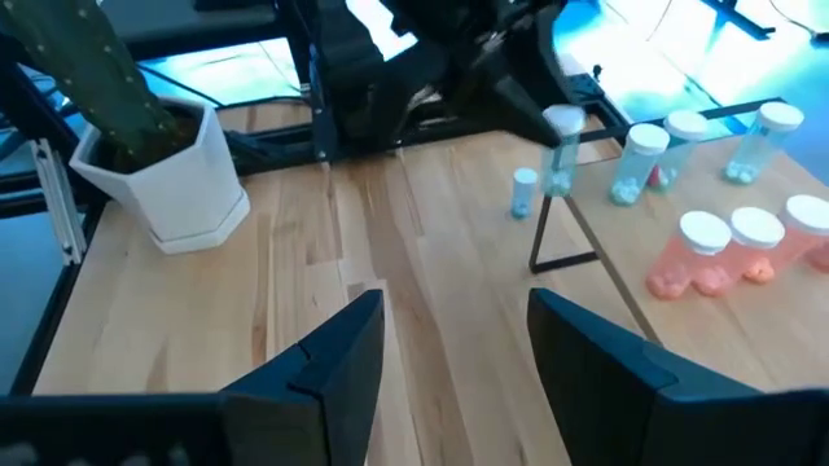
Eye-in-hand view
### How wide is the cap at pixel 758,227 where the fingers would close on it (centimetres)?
2.7 centimetres.

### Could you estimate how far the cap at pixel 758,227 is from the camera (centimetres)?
23.3 centimetres.

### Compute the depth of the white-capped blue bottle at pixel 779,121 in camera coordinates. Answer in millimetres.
294 millimetres.

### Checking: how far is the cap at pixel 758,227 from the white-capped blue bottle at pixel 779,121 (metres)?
0.116 metres.

